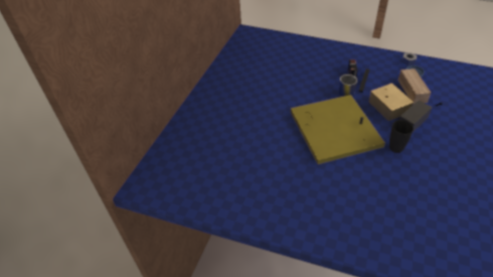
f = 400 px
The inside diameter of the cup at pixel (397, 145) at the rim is 0.046 metres.
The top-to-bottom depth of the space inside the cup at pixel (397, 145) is 0.067 metres.
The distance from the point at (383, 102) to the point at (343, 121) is 0.123 metres.
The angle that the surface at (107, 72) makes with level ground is 90°.
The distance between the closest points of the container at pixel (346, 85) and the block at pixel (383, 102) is 0.045 metres.
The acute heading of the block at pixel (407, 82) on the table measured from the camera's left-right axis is 84°.
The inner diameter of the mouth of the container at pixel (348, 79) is 0.044 metres.
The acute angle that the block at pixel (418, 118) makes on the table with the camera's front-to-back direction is 51°.
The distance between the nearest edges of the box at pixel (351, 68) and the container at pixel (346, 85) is 0.039 metres.
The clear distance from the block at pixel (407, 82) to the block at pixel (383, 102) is 0.030 metres.
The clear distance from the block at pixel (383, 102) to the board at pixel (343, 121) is 0.044 metres.
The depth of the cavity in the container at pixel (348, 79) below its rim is 0.044 metres.
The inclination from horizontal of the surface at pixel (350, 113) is 0°.
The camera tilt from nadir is 44°.
